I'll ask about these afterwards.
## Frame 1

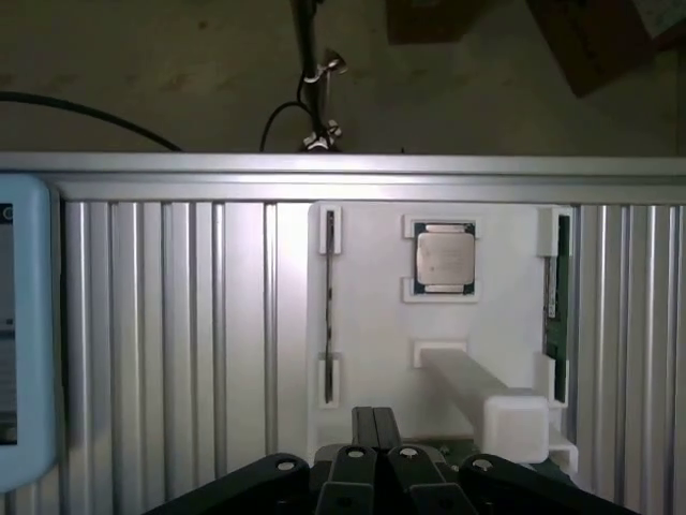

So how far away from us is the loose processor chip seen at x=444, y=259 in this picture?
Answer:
around 30.8 centimetres
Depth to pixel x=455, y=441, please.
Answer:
around 31.1 centimetres
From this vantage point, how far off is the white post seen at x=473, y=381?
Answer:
around 21.9 centimetres
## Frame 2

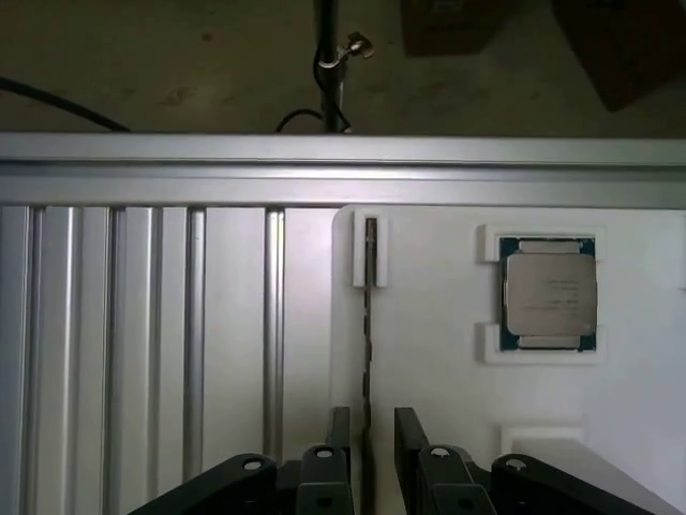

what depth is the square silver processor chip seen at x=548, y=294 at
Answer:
around 19.3 centimetres
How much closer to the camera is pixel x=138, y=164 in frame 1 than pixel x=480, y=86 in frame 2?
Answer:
78.6 centimetres
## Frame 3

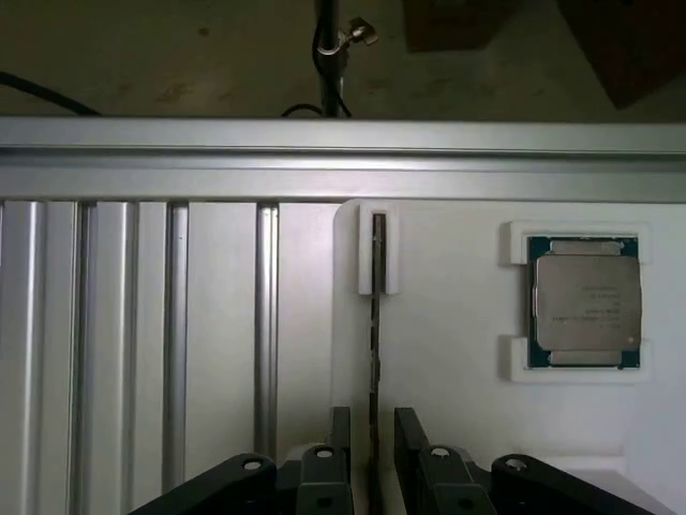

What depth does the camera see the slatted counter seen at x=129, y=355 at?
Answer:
around 18.5 centimetres
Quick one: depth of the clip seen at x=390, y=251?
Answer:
around 15.6 centimetres
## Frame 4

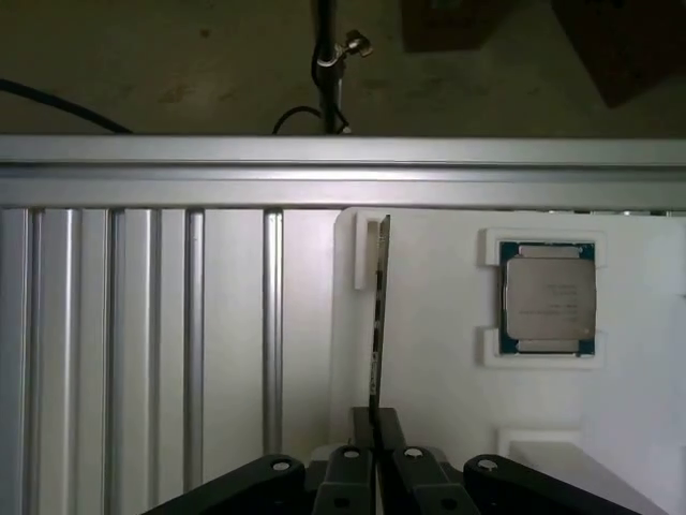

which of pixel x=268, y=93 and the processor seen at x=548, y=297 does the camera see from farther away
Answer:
pixel x=268, y=93
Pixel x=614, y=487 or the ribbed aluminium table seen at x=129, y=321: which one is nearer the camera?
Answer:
pixel x=614, y=487
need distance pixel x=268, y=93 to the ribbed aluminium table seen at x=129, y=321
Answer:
around 98.6 centimetres
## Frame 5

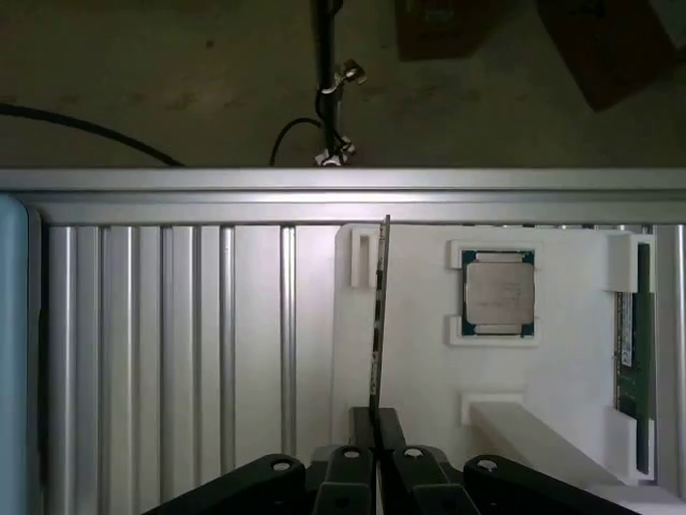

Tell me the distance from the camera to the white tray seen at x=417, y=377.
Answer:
around 26.5 centimetres
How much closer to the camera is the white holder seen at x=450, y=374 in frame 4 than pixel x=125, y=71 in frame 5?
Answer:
93.4 centimetres
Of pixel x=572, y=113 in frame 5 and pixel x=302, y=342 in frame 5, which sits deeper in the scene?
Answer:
pixel x=572, y=113 in frame 5
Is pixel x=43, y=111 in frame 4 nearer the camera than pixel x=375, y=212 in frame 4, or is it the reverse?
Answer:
pixel x=375, y=212 in frame 4
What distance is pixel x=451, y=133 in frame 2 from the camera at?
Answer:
around 109.0 centimetres
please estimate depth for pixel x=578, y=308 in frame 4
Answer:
around 19.3 centimetres
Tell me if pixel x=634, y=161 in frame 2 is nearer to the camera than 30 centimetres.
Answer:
yes
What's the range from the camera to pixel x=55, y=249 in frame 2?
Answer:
around 21.1 centimetres
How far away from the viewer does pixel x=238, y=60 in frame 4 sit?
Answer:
around 108.5 centimetres
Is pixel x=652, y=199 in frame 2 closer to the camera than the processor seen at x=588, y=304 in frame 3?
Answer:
no
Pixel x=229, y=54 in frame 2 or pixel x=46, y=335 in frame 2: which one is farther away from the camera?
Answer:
pixel x=229, y=54 in frame 2
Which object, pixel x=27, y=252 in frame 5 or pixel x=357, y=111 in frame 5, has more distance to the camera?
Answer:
pixel x=357, y=111 in frame 5
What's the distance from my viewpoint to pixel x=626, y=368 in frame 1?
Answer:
around 33.5 centimetres
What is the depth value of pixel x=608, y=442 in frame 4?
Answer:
around 20.3 centimetres
